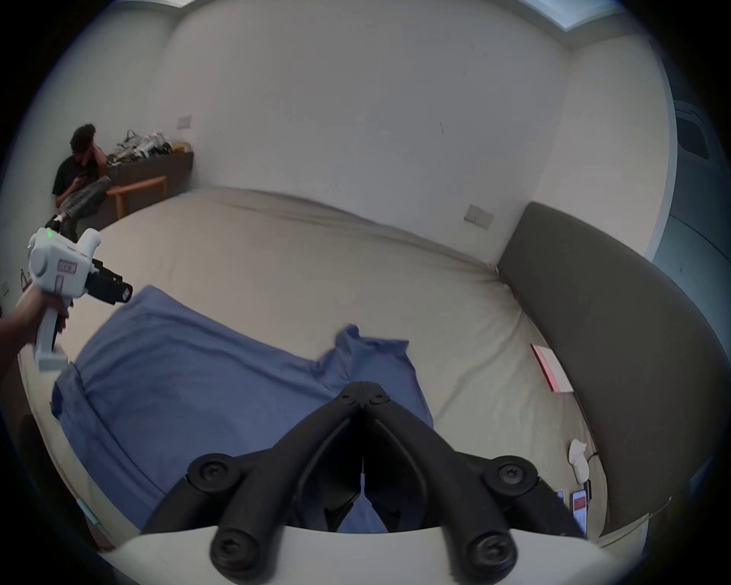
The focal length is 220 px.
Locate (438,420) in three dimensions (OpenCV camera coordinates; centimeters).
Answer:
(13.1, 23.0, 33.1)

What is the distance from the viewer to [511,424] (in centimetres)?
34.3

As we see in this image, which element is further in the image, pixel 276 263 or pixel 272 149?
pixel 272 149

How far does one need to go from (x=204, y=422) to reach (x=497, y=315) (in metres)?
0.90

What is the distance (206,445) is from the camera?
7.52 inches

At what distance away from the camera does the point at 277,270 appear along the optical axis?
570mm

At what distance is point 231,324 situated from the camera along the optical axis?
376 mm

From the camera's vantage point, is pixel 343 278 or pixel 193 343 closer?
pixel 193 343

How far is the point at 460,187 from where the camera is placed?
103.9 cm

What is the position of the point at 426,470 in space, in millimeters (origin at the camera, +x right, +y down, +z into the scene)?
(18, 51, 47)

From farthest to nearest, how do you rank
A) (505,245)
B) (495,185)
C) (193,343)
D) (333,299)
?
(505,245) → (495,185) → (333,299) → (193,343)

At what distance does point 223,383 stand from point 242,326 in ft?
0.43

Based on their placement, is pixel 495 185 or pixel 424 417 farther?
pixel 495 185

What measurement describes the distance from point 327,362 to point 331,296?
20.1 centimetres

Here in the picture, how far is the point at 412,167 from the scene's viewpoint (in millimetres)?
1023

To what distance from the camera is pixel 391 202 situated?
1144 mm

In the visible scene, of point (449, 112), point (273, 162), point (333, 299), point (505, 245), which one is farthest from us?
point (505, 245)

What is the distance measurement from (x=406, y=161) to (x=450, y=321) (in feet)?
2.93

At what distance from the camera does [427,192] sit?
1.08 m

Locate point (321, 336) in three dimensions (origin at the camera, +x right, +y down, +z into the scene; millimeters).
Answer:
(-89, 89, 425)

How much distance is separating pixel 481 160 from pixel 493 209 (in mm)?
299

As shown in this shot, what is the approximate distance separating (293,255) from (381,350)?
420mm

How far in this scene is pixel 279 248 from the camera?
0.67 m
